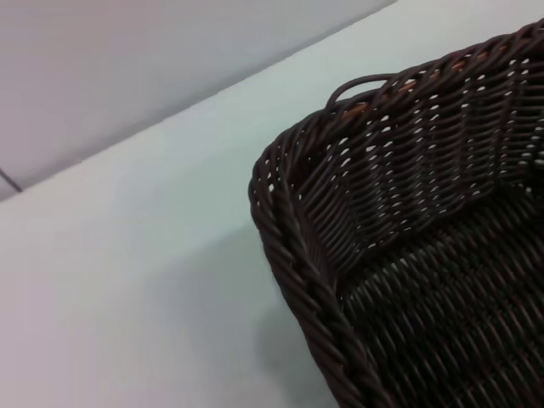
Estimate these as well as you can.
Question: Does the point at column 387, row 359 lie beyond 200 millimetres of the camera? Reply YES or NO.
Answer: YES

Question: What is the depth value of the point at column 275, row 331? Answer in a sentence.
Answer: The depth is 311 millimetres.

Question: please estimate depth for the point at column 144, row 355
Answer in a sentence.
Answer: The point at column 144, row 355 sits about 315 millimetres away.

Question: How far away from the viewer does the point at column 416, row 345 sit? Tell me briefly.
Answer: Maybe 292 millimetres.

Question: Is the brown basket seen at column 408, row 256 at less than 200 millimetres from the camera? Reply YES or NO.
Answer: NO

